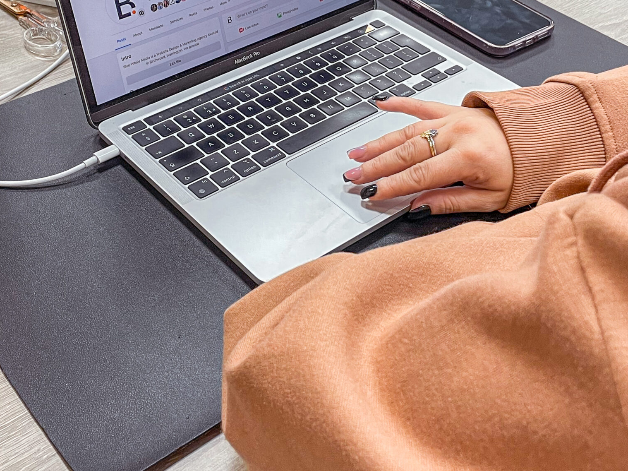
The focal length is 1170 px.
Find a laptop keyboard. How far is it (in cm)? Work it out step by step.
Pixel: (285, 105)
Edge pixels: (155, 156), (431, 51)
Size in the image = √((431 − 155)² + (156 − 51)²) = 295 px
True size ≈ 24.7 cm
Depth = focal length × true size / size in the image = 1170 × 24.7 / 295 = 98.0 cm
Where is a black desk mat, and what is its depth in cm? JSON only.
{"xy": [108, 267], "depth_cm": 86.1}
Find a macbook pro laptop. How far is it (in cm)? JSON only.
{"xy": [233, 18], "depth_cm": 100.7}
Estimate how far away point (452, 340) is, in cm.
63.8
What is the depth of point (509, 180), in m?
0.92
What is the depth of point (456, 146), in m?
0.92
